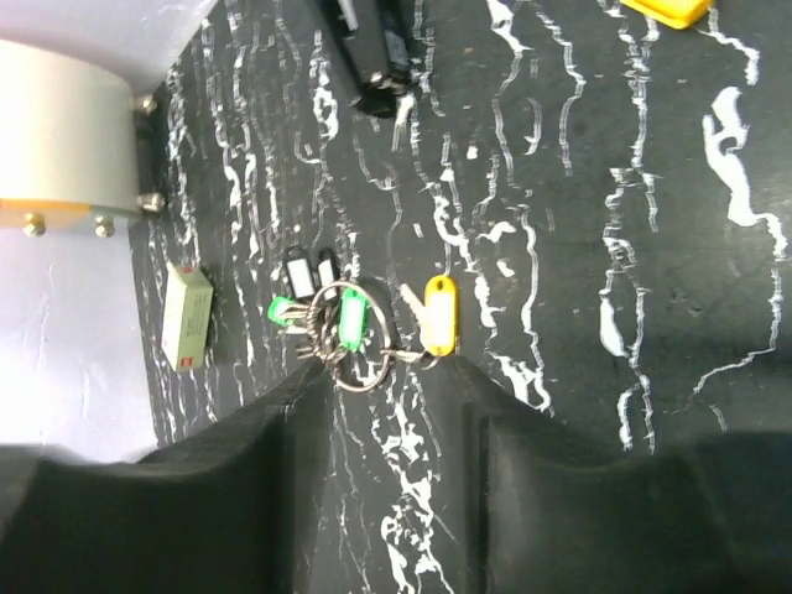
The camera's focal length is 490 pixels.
Question: Which of the two, the yellow-tagged key at (441, 290) or the small white box at (188, 293), is physically smaller?
Answer: The yellow-tagged key

Question: To head to the yellow-tagged key at (441, 290), should the silver key at (405, 102) move down or up in the image?
Answer: Down

Question: how far and which way, in camera directions (left/right, up/down, forward/back), is the small white box at (188, 293) from the silver key at (405, 102)?
Answer: Left 9.0 inches, down 4.6 inches and forward 8.5 inches

Question: The yellow-tagged key at (441, 290) is where the small white box at (188, 293) has to end up. Which way does it move, left or right?
Answer: Right

Question: Would you say the small white box at (188, 293) is closer to the viewer than the yellow-tagged key at (441, 290), or farther from the viewer?
Answer: Farther

